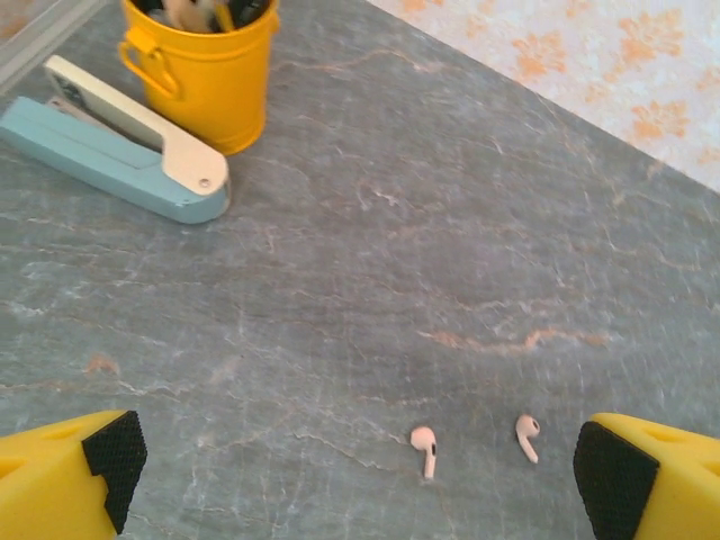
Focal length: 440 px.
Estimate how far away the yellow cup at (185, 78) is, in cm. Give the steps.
Real size ≈ 8.3 cm
Edges: (140, 78), (267, 78)
Size in the image = 267 − 140 = 127 px
Distance = focal length × real size ÷ size in the image = 440 × 8.3 ÷ 127 = 28.8 cm
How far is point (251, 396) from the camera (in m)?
0.292
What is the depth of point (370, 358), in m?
0.322
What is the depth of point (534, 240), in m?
0.402
